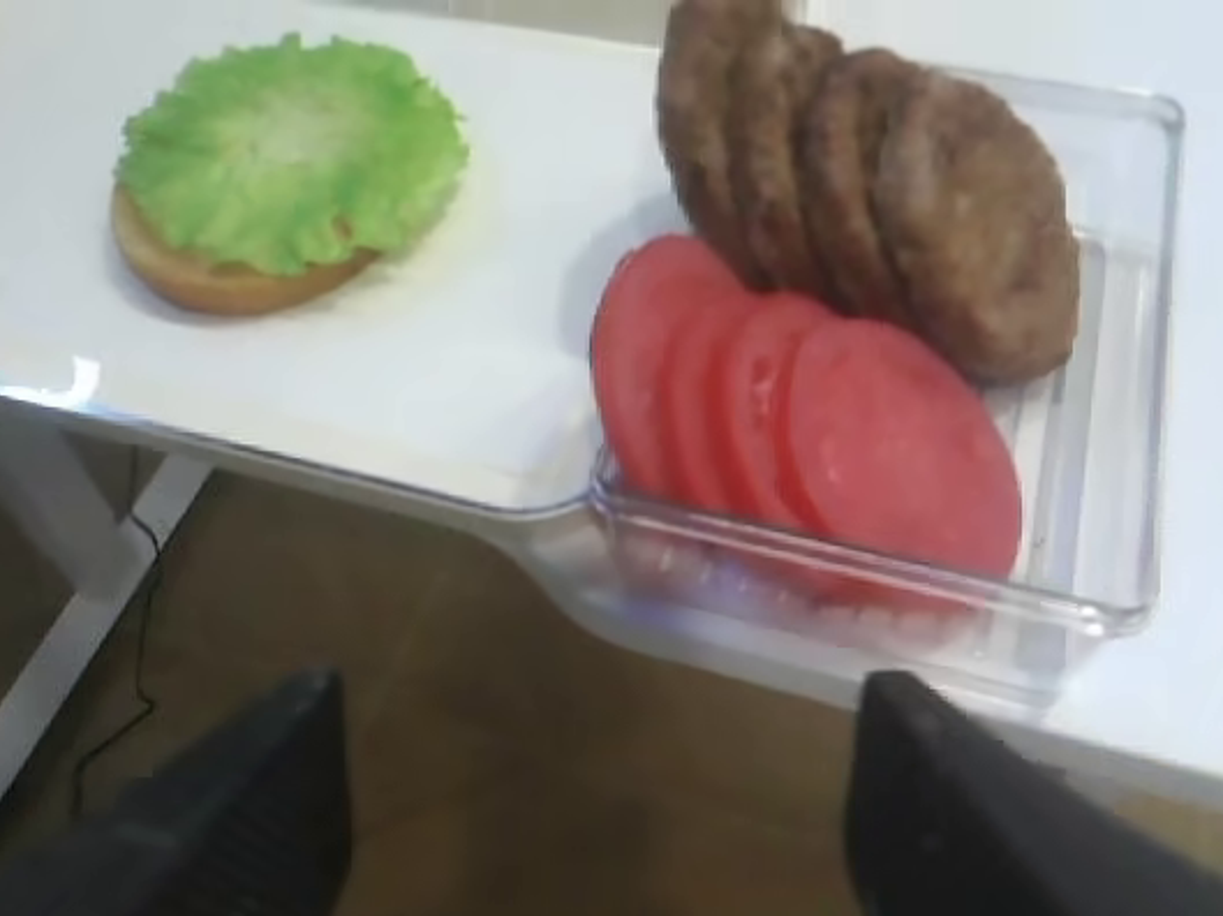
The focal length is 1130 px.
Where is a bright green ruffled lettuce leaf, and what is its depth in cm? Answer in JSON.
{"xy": [290, 144], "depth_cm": 39.6}
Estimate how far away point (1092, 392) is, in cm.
34.8
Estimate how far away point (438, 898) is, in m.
1.130
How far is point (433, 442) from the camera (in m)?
0.345
